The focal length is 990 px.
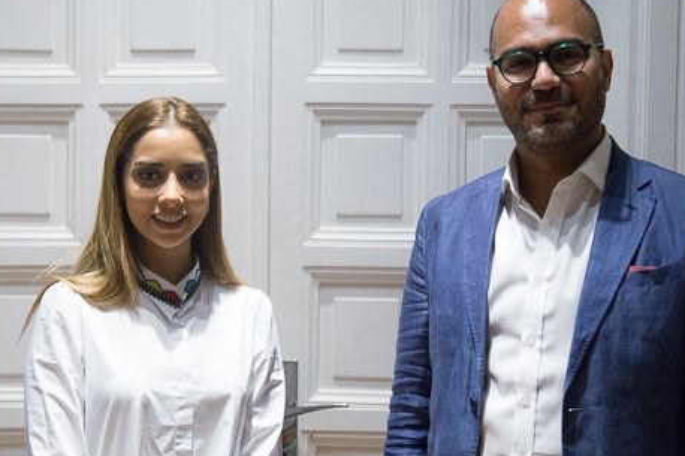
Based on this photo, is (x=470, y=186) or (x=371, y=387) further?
(x=371, y=387)

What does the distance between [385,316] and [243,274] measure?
14.5 inches

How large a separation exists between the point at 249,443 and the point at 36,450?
15.2 inches

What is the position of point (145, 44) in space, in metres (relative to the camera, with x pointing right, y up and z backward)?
(-0.49, 0.46, -2.42)

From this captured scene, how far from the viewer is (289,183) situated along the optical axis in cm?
244

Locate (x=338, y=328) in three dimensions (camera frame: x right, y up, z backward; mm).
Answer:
(-10, -250, -2471)

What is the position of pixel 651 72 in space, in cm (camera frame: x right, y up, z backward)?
(72, 37, -234)

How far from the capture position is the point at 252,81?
7.95 feet

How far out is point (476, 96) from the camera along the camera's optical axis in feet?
7.97

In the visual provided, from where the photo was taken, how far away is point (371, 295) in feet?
8.12

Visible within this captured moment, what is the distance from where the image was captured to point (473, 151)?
245 centimetres

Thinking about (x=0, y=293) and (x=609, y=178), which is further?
(x=0, y=293)

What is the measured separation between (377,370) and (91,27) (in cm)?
111

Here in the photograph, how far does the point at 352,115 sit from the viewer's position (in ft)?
8.00

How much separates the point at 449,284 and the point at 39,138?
4.05ft

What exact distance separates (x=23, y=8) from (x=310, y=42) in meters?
0.72

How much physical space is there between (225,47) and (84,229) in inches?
22.6

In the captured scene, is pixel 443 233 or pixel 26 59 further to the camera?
pixel 26 59

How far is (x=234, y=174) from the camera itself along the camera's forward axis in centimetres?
244

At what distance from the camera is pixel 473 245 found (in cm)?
172

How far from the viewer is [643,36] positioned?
235 centimetres
